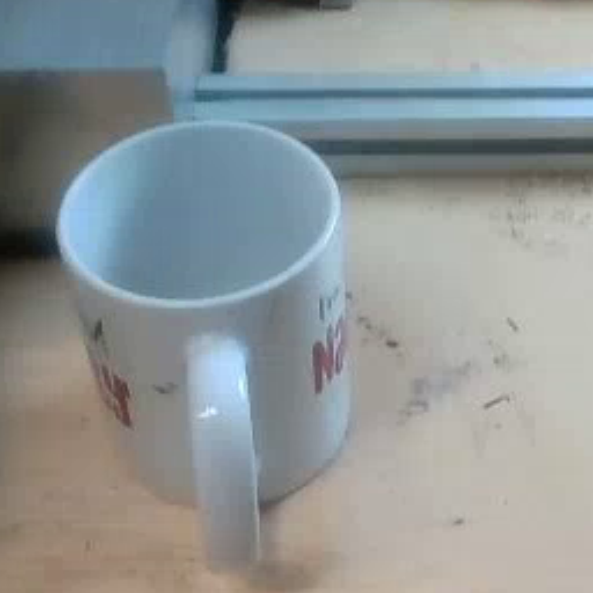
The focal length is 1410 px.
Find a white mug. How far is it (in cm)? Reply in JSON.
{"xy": [207, 323], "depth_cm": 38.7}
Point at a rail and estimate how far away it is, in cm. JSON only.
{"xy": [503, 110], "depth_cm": 55.7}
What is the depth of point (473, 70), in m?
0.624
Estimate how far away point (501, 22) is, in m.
0.651
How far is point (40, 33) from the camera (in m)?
0.503
